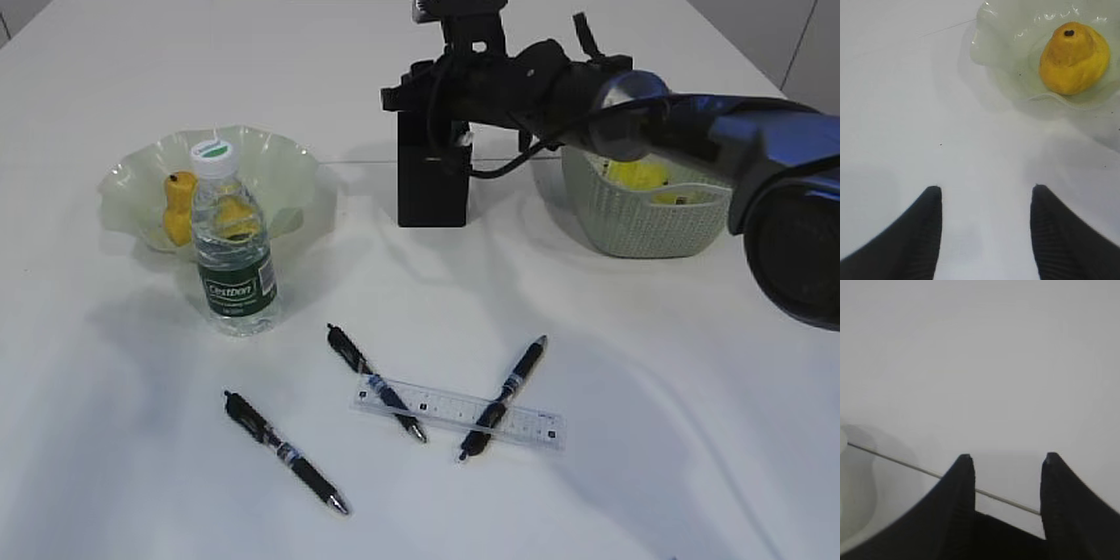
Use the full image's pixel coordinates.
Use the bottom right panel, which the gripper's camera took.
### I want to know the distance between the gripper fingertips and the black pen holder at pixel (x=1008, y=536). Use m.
0.036 metres

